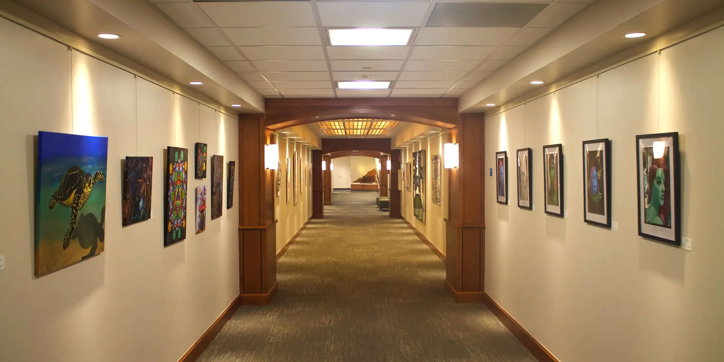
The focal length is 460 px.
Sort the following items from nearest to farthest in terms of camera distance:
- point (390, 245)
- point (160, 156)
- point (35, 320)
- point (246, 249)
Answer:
point (35, 320) → point (160, 156) → point (246, 249) → point (390, 245)

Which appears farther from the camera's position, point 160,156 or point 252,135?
point 252,135

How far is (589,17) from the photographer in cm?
305

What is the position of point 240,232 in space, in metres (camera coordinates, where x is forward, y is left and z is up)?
(6.68, 1.75, -0.75)

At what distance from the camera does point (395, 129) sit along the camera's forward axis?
1438 cm

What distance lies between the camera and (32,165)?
2.39m

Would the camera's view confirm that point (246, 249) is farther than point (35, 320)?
Yes

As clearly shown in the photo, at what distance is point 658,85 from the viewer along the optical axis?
296 centimetres

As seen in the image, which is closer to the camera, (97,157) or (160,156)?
(97,157)

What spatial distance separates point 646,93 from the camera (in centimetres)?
307

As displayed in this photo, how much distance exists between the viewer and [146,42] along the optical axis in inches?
119

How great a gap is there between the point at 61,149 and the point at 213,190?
2838 millimetres

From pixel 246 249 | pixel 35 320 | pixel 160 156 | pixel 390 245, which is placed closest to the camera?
pixel 35 320

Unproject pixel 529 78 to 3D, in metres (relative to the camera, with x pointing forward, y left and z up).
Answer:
(4.30, -1.56, 0.95)

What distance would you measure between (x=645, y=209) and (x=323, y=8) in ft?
8.23

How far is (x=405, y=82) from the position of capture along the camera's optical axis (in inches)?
223

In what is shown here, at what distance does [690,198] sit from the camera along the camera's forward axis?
2668mm

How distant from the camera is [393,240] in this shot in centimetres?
1268

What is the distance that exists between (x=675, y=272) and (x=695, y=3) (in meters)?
1.54

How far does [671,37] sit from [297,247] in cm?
976

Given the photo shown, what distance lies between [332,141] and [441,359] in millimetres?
14038

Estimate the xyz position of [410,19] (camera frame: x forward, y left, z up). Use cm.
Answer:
(331, -34, 116)

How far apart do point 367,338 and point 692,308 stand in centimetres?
356
